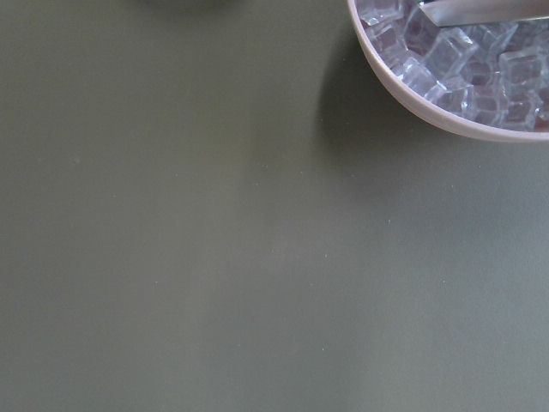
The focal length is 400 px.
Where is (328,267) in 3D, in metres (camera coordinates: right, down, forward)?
(0.040, 0.047, 0.300)

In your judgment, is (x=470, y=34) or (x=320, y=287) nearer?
(x=470, y=34)

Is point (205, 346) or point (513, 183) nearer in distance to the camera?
point (513, 183)

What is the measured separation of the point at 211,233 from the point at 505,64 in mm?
232

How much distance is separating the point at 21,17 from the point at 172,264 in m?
0.269

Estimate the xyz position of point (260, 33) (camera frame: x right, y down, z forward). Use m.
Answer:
(-0.012, -0.139, 0.324)

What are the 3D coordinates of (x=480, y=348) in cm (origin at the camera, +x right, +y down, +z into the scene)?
(14.5, 10.1, 27.9)

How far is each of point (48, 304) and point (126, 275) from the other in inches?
2.93

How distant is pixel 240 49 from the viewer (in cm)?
32.5

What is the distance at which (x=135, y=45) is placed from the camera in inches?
13.40

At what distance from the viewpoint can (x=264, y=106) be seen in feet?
1.044

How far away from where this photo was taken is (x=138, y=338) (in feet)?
1.045

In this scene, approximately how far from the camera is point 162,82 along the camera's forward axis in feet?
1.095

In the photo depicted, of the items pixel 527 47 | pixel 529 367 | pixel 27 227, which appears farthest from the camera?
pixel 27 227

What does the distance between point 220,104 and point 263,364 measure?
0.682 ft

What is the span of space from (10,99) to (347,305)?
343 millimetres

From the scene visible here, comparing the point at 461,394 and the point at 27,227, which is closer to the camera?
the point at 461,394

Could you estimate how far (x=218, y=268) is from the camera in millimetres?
313

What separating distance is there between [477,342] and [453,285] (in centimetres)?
4.3

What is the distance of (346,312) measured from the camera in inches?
11.63

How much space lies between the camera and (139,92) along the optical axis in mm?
336

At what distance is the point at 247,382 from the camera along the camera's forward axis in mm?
302

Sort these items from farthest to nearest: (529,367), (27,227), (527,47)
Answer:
1. (27,227)
2. (529,367)
3. (527,47)
